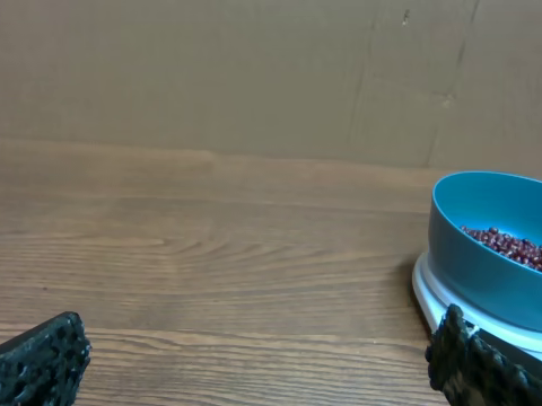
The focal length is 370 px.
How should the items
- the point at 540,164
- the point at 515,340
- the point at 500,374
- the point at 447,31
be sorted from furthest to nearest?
the point at 540,164 → the point at 447,31 → the point at 515,340 → the point at 500,374

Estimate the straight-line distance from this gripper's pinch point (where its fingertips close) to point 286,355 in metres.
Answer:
0.209

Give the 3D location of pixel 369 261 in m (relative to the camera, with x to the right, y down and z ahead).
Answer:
(0.107, 0.063, 0.399)

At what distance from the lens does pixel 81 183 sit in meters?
0.486

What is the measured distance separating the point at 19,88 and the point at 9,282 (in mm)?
385

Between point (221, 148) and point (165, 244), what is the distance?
10.65 inches

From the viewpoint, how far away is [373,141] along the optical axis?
62.4 cm

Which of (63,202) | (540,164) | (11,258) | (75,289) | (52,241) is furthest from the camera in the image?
(540,164)

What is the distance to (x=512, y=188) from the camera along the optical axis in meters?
0.369

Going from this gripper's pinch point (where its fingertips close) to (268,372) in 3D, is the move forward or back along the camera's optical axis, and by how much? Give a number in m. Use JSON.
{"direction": "forward", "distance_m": 0.176}

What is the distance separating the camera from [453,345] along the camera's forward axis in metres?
0.092

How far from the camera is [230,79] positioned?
0.567 metres

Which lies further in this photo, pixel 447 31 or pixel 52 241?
pixel 447 31

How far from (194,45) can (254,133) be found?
0.532 ft

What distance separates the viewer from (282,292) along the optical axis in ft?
1.133

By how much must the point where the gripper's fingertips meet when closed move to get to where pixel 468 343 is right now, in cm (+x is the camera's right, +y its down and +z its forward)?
(4.7, -0.2, -1.1)

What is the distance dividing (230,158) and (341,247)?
262 mm

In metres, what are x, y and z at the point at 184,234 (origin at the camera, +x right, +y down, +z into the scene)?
(-0.097, 0.035, 0.411)

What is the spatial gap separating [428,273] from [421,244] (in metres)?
0.111

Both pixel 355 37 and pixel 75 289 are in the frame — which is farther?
pixel 355 37

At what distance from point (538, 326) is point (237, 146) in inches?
18.63

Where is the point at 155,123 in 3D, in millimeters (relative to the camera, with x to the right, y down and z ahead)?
(-190, -131, 599)

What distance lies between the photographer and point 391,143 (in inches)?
24.65

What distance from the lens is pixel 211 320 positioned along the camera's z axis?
0.308m

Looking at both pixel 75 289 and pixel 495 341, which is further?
pixel 75 289

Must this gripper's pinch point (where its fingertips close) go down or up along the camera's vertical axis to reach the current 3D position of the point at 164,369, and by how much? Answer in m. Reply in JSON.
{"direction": "down", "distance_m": 0.088}

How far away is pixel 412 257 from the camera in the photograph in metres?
0.410
